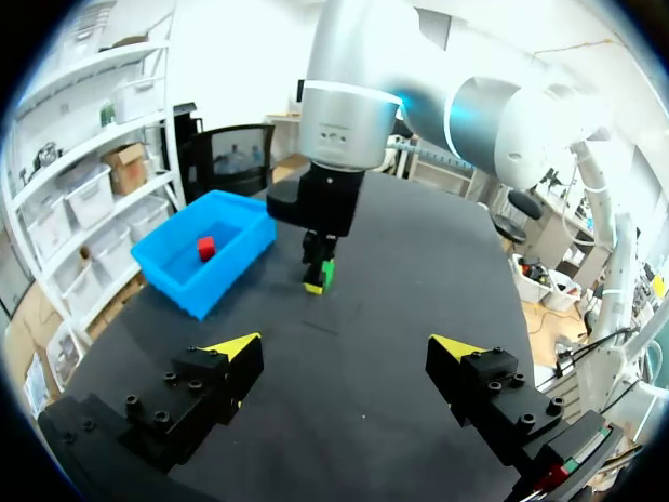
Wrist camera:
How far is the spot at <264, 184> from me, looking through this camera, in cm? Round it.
Roughly 125cm.
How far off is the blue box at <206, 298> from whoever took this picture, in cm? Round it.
Roughly 28cm.
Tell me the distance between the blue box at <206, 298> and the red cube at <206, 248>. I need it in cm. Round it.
Roughly 11cm.
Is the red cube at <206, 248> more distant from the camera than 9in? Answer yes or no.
Yes.
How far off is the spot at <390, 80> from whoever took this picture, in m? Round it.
Roughly 0.15m.
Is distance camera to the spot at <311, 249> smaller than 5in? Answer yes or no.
No.
